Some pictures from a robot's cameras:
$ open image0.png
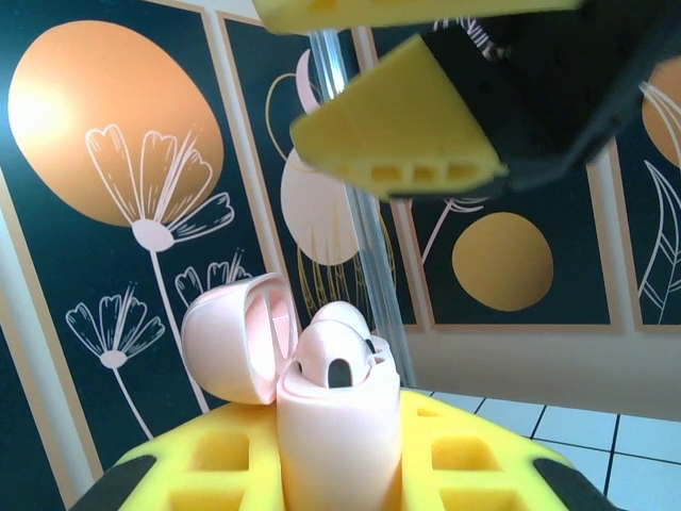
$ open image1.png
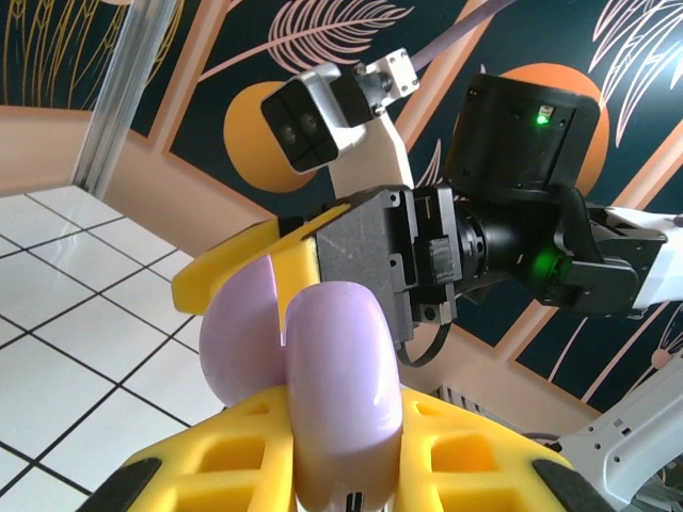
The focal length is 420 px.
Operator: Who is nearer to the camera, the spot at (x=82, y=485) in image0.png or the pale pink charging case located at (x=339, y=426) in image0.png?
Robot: the pale pink charging case located at (x=339, y=426) in image0.png
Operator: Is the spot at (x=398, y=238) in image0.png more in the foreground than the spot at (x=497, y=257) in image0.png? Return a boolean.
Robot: false
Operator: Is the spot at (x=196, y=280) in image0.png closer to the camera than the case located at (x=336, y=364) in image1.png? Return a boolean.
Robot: false
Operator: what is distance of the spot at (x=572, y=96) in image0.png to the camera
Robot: approximately 0.118 m
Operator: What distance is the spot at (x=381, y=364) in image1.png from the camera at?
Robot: approximately 0.073 m
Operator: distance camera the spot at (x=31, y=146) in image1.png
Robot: approximately 0.595 m
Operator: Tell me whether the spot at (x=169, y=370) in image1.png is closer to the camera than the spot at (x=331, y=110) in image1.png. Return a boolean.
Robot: false
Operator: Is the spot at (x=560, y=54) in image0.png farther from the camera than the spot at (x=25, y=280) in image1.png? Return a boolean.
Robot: false
